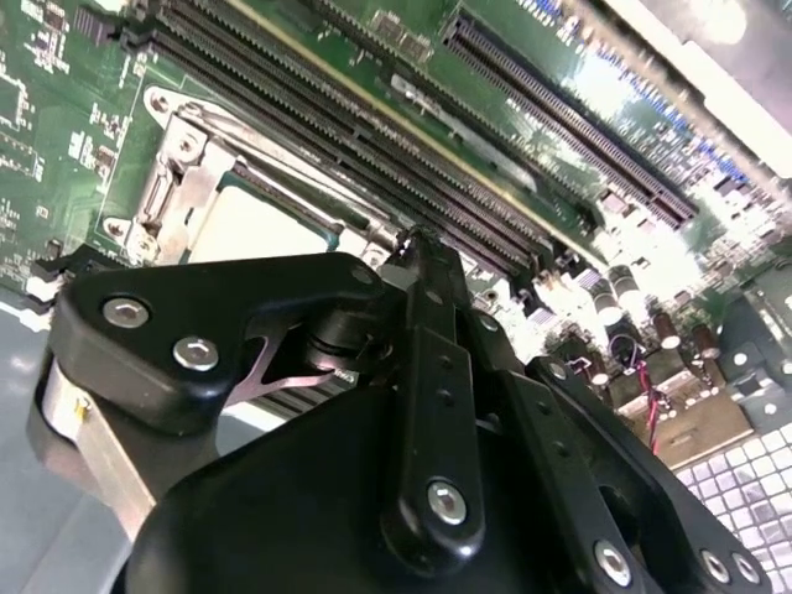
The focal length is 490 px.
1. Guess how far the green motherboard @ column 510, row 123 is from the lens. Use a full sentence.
The green motherboard @ column 510, row 123 is at a depth of 0.141 m.
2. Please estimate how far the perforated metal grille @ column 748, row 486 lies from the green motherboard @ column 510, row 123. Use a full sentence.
Measured point to point, the perforated metal grille @ column 748, row 486 and the green motherboard @ column 510, row 123 are 0.136 m apart.
